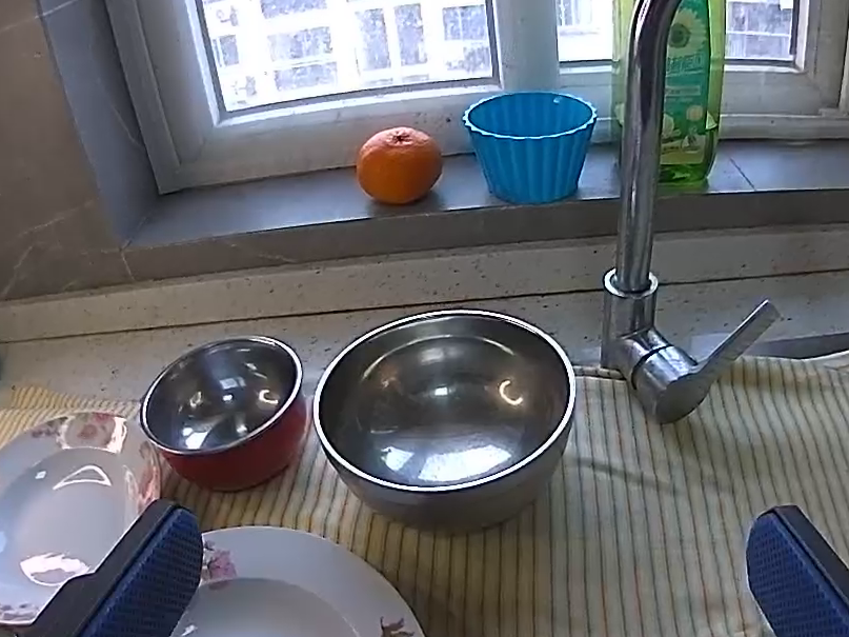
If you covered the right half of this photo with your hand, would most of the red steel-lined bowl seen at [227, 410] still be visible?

Yes

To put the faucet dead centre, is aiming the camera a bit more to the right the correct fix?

Yes

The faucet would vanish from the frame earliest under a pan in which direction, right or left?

Left

